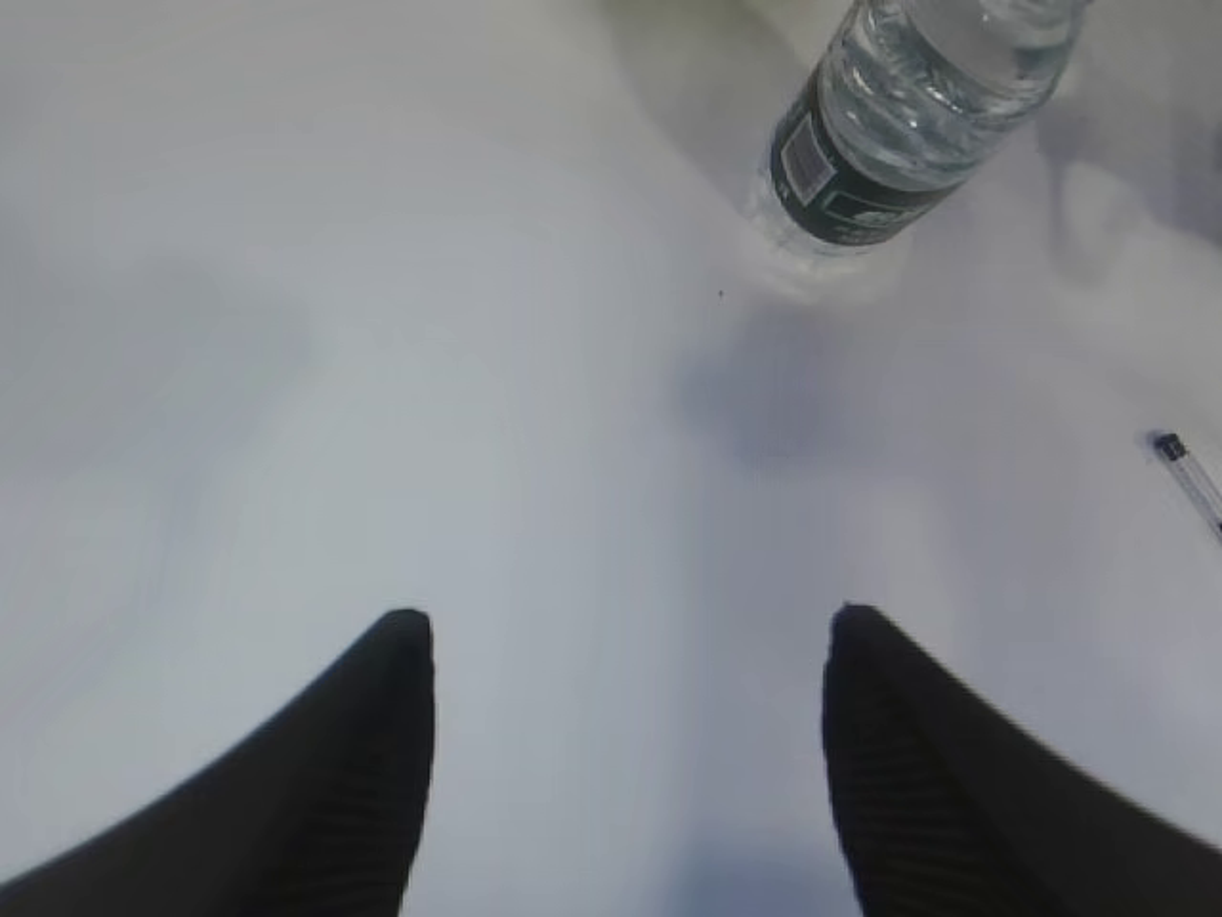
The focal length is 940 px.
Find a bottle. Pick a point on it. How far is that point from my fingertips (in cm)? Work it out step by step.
Where the fingertips would meet: pixel (629, 675), depth ~ 12.0 cm
Bottle: pixel (923, 85), depth ~ 25.1 cm
Forward = object depth - fingertip depth = 25.1 - 12.0 = 13.1 cm
Right of the fingertips ~ 8.1 cm
Down from the fingertips ~ -12.3 cm
Distance = sqrt(forward**2 + right**2 + down**2) = sqrt(13.1**2 + 8.1**2 + (-12.3)**2) = 19.7 cm
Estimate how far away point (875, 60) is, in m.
0.259
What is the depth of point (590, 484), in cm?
34.2
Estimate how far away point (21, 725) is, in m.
0.312
